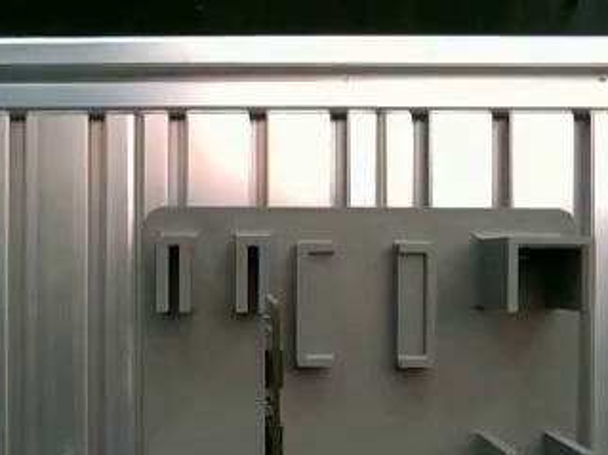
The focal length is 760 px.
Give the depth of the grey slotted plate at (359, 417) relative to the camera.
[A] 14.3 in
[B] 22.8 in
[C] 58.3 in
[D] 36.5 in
A

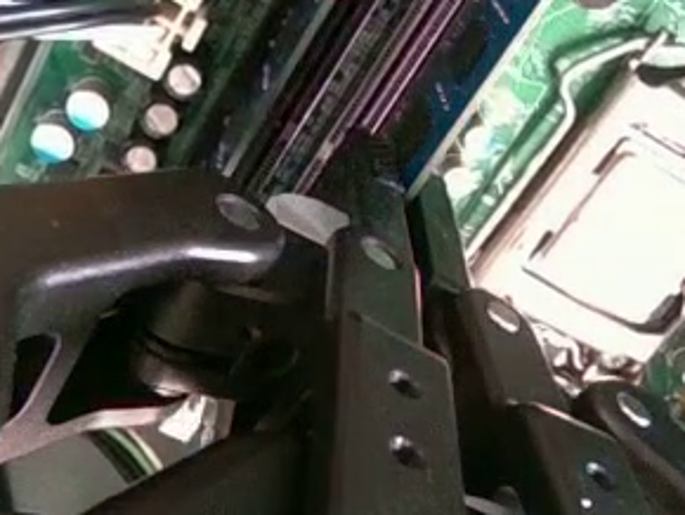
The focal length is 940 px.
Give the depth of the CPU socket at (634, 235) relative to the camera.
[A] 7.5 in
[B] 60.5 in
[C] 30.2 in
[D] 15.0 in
A

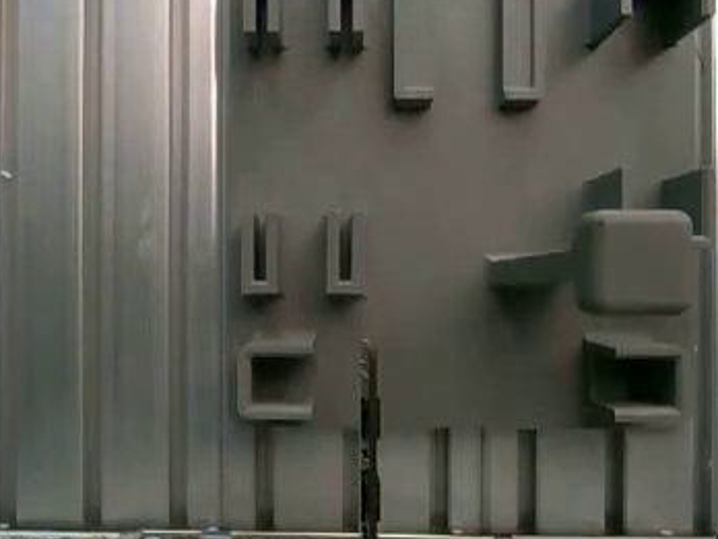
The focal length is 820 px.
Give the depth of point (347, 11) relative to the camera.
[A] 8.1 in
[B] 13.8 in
B

